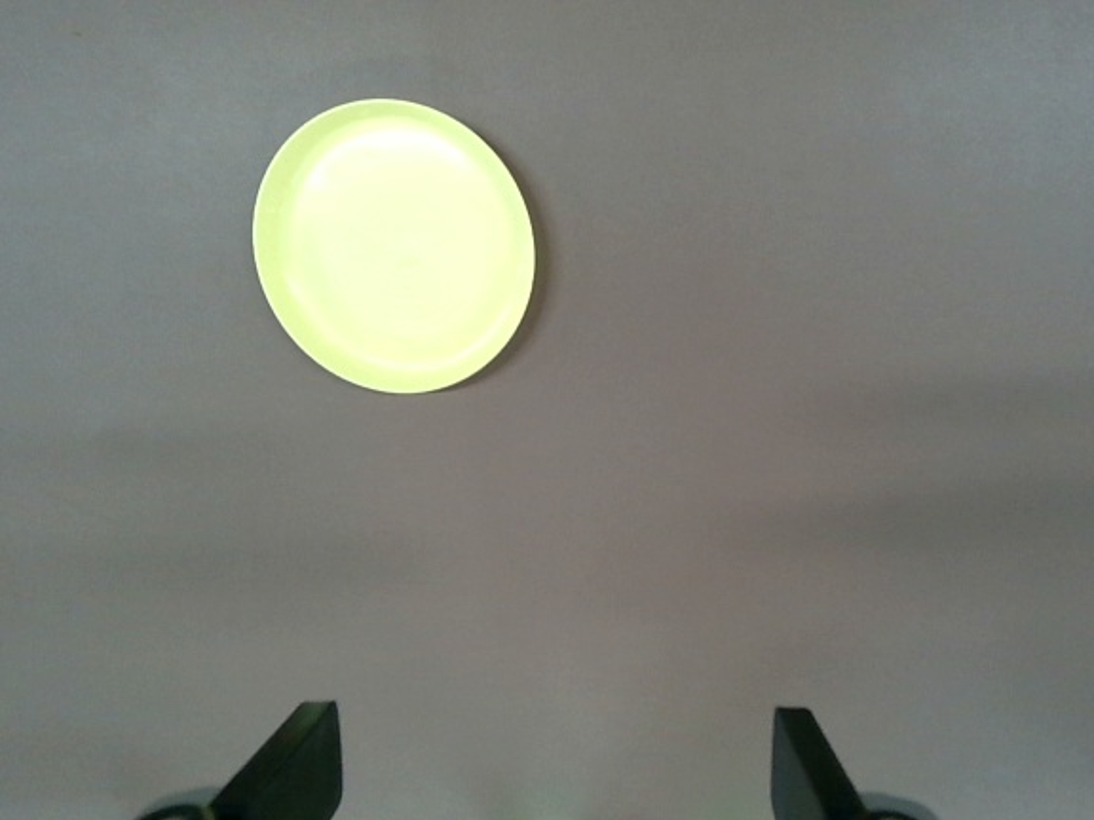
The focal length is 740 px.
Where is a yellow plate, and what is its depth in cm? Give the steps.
Location: (394, 247)
Endpoints: (289, 140), (498, 350)
Apparent size = √((498 − 289)² + (350 − 140)²) = 296 px
True size ≈ 18.5 cm
Distance from the camera = focal length × true size / apparent size = 740 × 18.5 / 296 = 46.2 cm
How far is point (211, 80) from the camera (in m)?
0.466
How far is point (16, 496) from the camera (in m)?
0.555
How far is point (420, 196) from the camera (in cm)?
48.0
